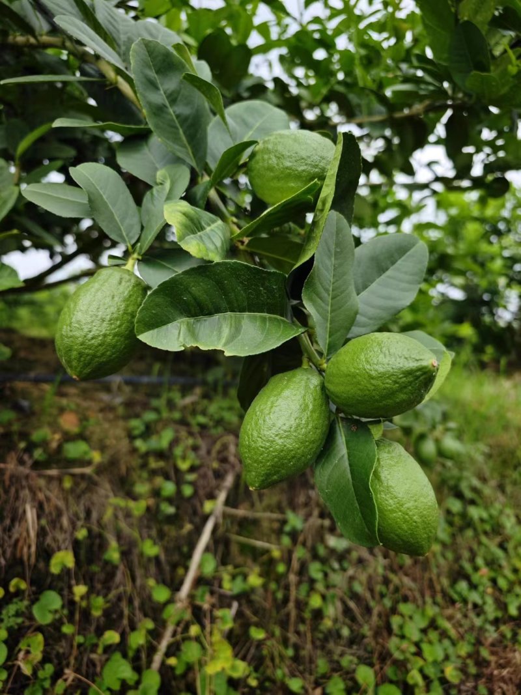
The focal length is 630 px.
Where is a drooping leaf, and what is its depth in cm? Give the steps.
Position in the image: (217, 311)
Edges: (138, 314), (287, 307)
Size in pixels = sqrt((287 - 138)**2 + (314 - 307)**2) = 149 px
Actual size ~ 9.8 cm
Depth = focal length * actual size / size in pixels = 630 * 9.8 / 149 = 41.4 cm
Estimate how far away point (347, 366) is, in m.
0.402
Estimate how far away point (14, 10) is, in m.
0.546
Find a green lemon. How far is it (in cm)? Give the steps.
Position in the image: (283, 428)
Edges: (254, 488), (312, 370)
Size in pixels = sqrt((312 - 254)**2 + (488 - 370)**2) = 131 px
Actual size ~ 8.5 cm
Depth = focal length * actual size / size in pixels = 630 * 8.5 / 131 = 40.9 cm
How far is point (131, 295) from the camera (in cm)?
44.1
